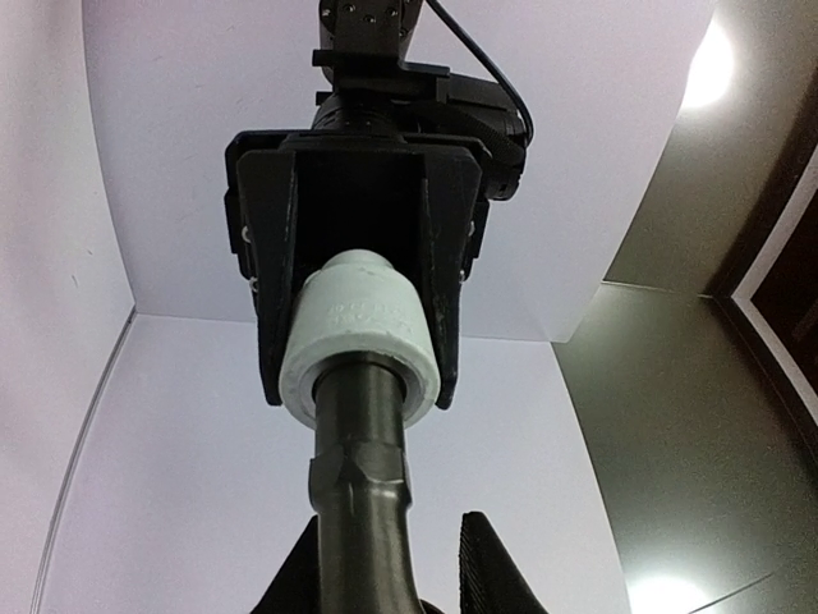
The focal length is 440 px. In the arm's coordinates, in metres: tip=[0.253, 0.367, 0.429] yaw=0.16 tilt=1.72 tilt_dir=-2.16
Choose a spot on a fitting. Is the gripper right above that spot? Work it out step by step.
Fitting: pixel (366, 337)
Going straight down, the gripper lands: left of the image
Offset right in the image ~ 0.016 m
Offset up in the image ~ -0.042 m
Image right, in the arm's axes = (cos(yaw), sin(yaw)) = (cos(0.16), sin(0.16)) = (0.987, 0.159)
Image up, in the arm's axes = (-sin(yaw), cos(yaw)) = (-0.159, 0.987)
Move = offset right * image right + offset up * image up = 0.016 * (0.987, 0.159) + (-0.042) * (-0.159, 0.987) = (0.022, -0.039) m
Goal = tip + move = (0.253, 0.367) + (0.022, -0.039) = (0.275, 0.328) m
Distance to move = sqrt(0.022**2 + (-0.039)**2) = 0.045 m
Lined up (within 0.02 m)? 0.045 >= 0.02, so no
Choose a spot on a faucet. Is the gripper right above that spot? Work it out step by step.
Faucet: pixel (366, 498)
Going straight down, the gripper lands: left of the image
Offset right in the image ~ 0.026 m
Offset up in the image ~ -0.010 m
Image right, in the arm's axes = (cos(yaw), sin(yaw)) = (cos(0.16), sin(0.16)) = (0.987, 0.159)
Image up, in the arm's axes = (-sin(yaw), cos(yaw)) = (-0.159, 0.987)
Move = offset right * image right + offset up * image up = 0.026 * (0.987, 0.159) + (-0.010) * (-0.159, 0.987) = (0.027, -0.006) m
Goal = tip + move = (0.253, 0.367) + (0.027, -0.006) = (0.280, 0.361) m
Distance to move = sqrt(0.027**2 + (-0.006)**2) = 0.028 m
Lined up (within 0.02 m)? 0.028 >= 0.02, so no
